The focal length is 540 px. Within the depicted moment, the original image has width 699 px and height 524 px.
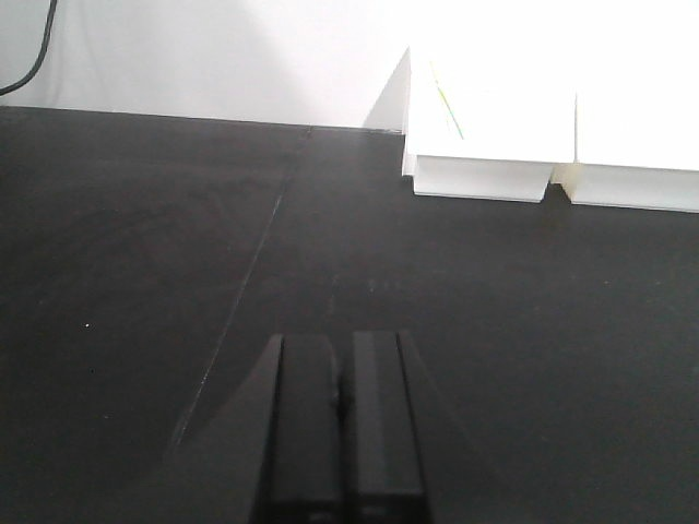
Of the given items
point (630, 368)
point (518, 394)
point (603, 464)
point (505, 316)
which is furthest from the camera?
point (505, 316)

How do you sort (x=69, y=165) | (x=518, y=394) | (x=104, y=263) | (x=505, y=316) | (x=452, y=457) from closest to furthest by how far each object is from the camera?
1. (x=452, y=457)
2. (x=518, y=394)
3. (x=505, y=316)
4. (x=104, y=263)
5. (x=69, y=165)

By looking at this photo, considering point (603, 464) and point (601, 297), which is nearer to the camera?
point (603, 464)

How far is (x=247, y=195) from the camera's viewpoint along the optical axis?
55.2 centimetres

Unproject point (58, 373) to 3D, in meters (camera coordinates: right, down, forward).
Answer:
(-0.171, 0.082, 0.334)

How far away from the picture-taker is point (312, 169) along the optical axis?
0.61 m

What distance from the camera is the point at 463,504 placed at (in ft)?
0.21

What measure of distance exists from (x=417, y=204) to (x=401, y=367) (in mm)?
454

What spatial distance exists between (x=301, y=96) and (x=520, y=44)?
0.28 metres

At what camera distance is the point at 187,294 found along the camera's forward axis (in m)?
0.41

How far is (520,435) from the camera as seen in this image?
0.30 meters

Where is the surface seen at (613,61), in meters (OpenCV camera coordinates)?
(0.338, -0.219, 0.670)

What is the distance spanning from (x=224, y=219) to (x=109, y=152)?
0.22m

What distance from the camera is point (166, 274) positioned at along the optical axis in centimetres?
42.7

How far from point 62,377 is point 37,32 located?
57.4 cm

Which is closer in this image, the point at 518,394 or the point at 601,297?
the point at 518,394

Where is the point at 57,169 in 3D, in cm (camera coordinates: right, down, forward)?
(-30.6, -7.7, 59.4)

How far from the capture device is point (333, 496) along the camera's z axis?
0.240 feet

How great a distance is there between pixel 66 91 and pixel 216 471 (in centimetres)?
81.0

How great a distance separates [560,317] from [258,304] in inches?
8.67

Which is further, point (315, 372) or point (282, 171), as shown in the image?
point (282, 171)

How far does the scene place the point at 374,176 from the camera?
600 mm

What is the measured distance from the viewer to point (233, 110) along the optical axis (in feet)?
2.46
